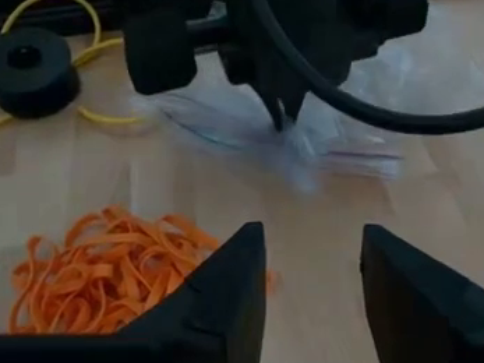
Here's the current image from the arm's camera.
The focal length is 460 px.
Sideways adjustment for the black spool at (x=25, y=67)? Left by 20 centimetres.
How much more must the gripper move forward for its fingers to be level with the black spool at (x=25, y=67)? 26 centimetres.
